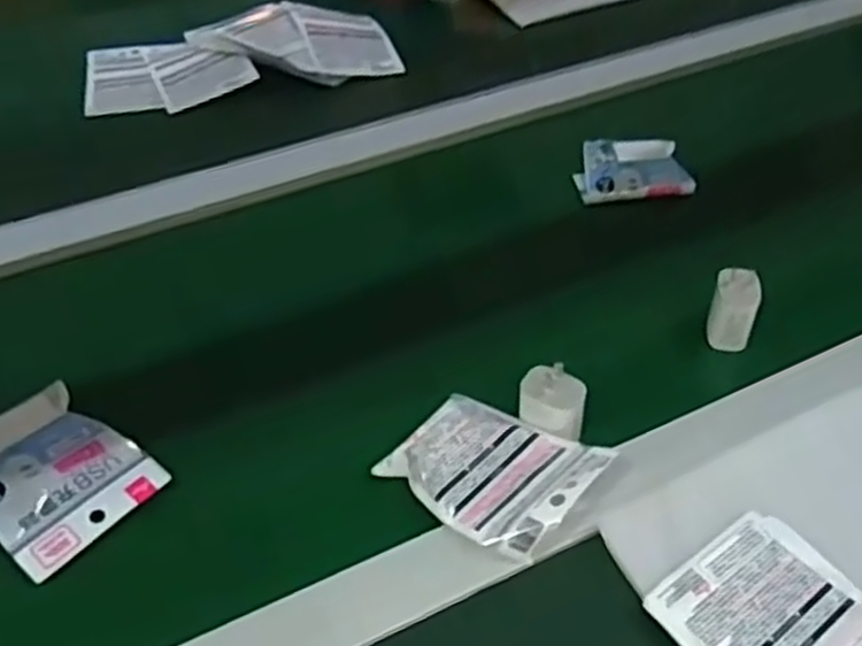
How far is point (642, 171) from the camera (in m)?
0.769
